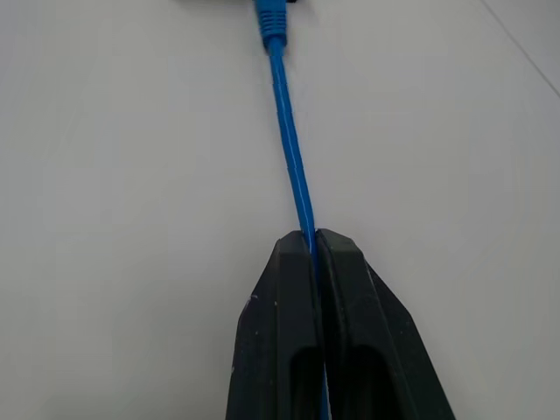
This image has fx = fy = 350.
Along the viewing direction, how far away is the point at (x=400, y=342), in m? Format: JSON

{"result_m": 0.061}

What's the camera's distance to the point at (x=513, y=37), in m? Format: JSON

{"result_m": 0.173}

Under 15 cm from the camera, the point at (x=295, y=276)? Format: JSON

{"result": true}

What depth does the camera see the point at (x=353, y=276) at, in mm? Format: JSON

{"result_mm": 69}

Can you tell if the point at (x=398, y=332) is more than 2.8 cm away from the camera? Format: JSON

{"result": true}

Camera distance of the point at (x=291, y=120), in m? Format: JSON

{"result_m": 0.104}

